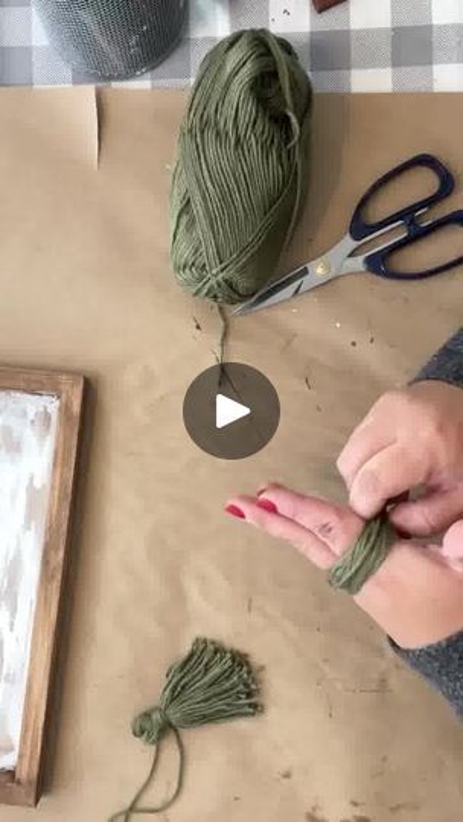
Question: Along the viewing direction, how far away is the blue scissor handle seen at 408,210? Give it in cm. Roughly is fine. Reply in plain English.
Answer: From the lens, the blue scissor handle seen at 408,210 is about 97 cm away.

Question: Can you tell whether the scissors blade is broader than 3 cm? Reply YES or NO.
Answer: NO

